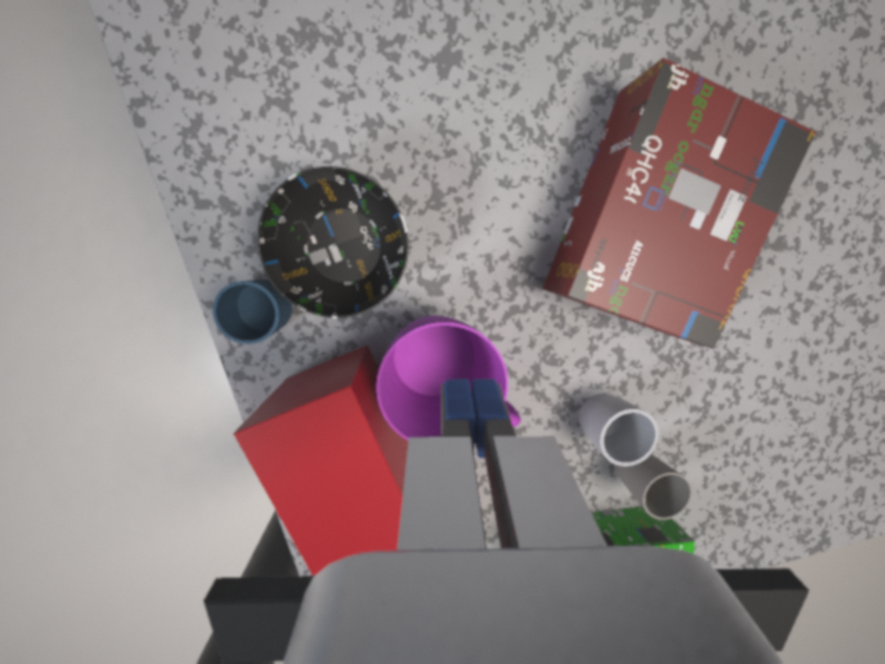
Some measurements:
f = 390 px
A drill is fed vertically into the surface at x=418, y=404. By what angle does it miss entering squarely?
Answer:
82 deg
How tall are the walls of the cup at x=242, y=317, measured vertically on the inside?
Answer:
3.9cm
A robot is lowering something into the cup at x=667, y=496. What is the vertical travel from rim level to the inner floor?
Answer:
5.5cm
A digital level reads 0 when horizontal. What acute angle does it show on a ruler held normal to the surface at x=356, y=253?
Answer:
90 deg
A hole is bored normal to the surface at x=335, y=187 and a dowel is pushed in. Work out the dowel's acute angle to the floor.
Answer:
31 deg
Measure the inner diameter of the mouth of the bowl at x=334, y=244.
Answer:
11.0cm
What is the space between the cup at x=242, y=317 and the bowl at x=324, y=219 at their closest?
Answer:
1.0cm
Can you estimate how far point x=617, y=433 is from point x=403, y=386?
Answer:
22.6cm
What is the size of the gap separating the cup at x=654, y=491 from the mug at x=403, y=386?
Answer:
14.1cm
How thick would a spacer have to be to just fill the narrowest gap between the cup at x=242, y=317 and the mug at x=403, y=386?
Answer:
9.0cm
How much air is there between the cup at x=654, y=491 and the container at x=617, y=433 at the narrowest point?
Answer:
1.7cm
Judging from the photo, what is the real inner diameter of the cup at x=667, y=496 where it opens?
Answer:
4.5cm
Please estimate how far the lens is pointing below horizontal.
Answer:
78 deg
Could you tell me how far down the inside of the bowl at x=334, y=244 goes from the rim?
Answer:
4.6cm
